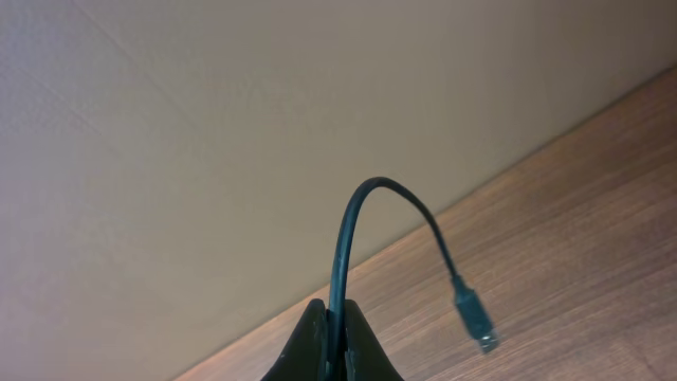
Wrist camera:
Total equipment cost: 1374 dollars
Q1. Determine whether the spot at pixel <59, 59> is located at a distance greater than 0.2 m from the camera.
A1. yes

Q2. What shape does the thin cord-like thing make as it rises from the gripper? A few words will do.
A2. A curved, upside-down hook

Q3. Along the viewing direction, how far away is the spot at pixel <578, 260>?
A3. Close to 0.445 m.

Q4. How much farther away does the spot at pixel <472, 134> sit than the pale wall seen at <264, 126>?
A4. 0.086 m farther.

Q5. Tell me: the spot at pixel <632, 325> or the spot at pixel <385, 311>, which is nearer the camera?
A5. The spot at pixel <632, 325> is closer.

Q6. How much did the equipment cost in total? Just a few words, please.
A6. 1374 dollars

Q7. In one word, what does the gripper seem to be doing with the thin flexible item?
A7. Holding

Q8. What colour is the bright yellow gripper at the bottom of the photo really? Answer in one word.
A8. Black

